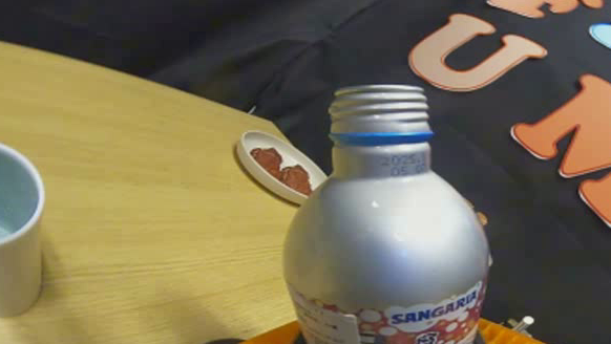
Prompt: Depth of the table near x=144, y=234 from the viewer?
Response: 30.4 cm

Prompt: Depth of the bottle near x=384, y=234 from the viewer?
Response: 8.5 cm

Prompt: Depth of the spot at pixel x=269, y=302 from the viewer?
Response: 33.7 cm

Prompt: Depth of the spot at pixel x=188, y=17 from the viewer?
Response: 76.5 cm

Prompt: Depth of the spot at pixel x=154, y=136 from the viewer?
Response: 45.6 cm

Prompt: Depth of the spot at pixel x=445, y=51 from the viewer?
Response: 86.4 cm

